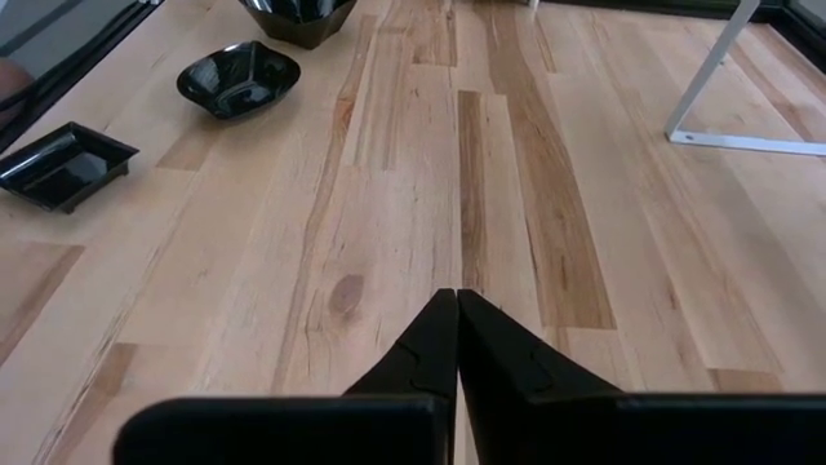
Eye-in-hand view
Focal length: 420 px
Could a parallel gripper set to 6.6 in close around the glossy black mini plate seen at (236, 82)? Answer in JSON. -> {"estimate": true}
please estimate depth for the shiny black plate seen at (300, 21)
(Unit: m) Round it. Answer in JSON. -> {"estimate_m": 0.39}
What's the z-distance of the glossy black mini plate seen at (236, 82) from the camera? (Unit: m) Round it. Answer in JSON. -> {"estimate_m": 0.35}
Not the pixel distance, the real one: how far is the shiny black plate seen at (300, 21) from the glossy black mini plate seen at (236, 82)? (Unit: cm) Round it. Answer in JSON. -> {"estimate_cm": 9}
